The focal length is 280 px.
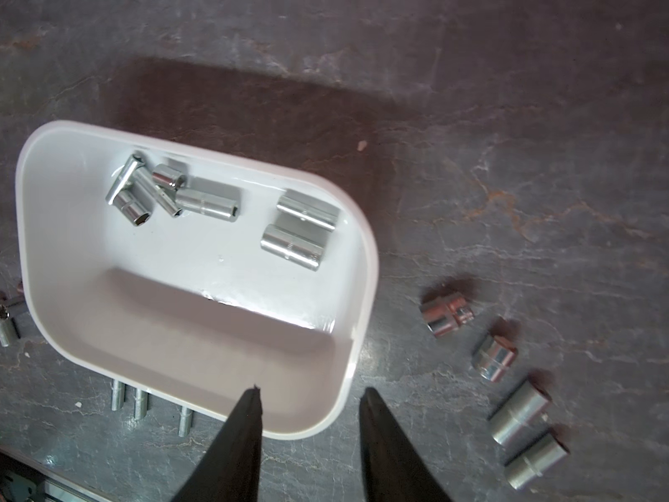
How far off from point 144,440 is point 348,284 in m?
0.292

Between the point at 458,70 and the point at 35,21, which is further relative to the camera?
the point at 35,21

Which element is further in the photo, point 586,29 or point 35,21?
point 35,21

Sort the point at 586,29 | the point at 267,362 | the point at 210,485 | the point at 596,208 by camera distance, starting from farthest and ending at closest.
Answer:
the point at 267,362, the point at 596,208, the point at 586,29, the point at 210,485

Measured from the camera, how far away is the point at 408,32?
0.609ft

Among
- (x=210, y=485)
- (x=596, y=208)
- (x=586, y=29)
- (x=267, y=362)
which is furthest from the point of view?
(x=267, y=362)

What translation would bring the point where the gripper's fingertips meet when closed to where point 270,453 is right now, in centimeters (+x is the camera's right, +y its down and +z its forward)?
(-5.5, 13.7, 18.1)

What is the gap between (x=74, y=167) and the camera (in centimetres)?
19.1

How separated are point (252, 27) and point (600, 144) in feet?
0.778

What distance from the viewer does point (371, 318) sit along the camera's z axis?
230mm

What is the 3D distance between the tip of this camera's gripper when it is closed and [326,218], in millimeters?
139

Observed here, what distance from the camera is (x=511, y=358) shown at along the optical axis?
20.6 cm

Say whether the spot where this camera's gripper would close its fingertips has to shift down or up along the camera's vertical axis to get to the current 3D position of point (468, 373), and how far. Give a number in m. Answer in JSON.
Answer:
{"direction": "down", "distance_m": 0.039}

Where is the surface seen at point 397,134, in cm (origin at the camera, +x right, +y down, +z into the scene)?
(4.2, -7.5, 19.9)

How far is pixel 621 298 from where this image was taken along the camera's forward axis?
8.17 inches

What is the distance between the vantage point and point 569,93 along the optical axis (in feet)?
0.607

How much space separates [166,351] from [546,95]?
0.321 metres

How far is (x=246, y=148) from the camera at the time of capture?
0.694ft

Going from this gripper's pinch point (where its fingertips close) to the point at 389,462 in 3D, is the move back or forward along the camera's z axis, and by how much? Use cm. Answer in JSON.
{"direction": "back", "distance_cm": 2.9}

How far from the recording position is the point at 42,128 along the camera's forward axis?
15.8cm

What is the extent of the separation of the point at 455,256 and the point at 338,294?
8.9cm

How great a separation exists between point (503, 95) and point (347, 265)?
0.143 metres

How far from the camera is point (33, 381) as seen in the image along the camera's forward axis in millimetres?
299

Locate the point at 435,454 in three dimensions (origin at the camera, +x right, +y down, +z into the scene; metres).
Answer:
(0.084, 0.162, 0.252)

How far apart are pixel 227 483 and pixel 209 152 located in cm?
14.3

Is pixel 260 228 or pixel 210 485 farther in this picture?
pixel 260 228

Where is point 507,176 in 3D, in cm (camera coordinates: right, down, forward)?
(11.2, -4.6, 19.8)
